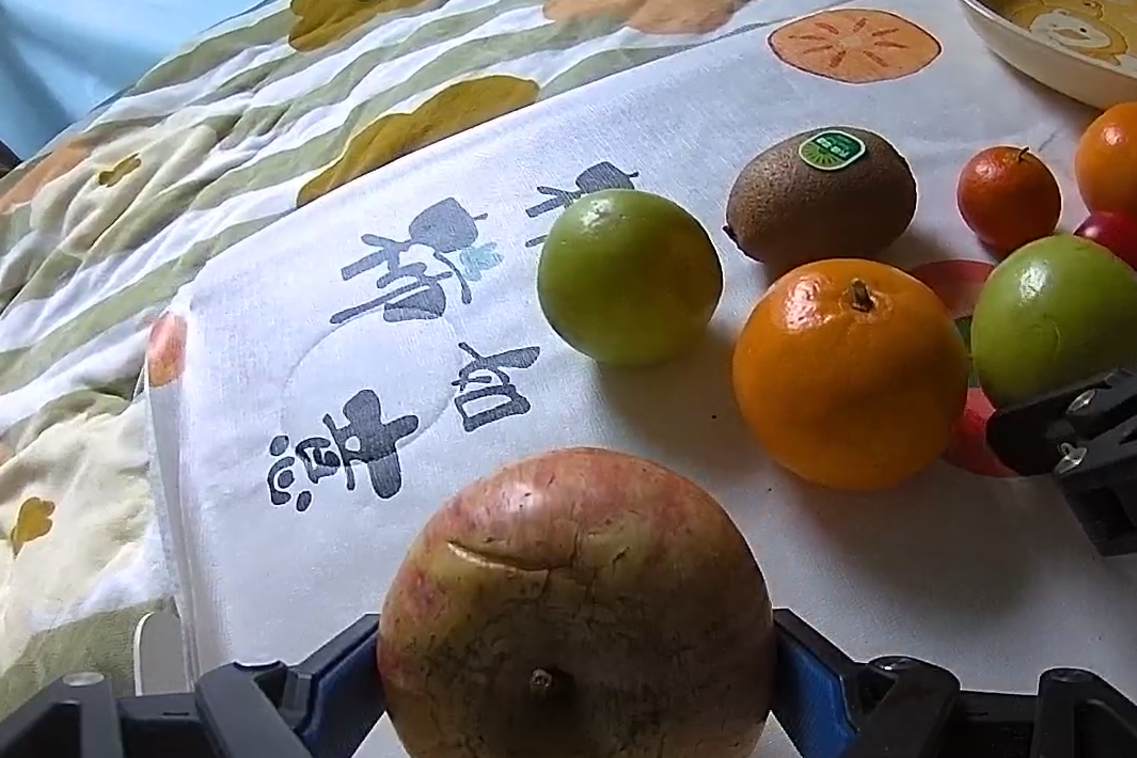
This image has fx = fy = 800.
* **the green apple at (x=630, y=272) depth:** 214 mm
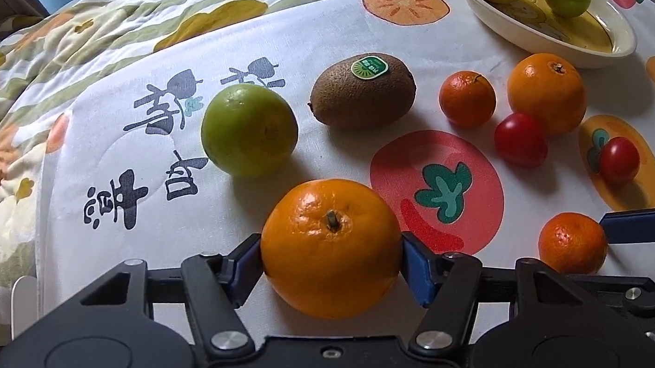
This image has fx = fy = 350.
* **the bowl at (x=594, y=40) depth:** 261 mm
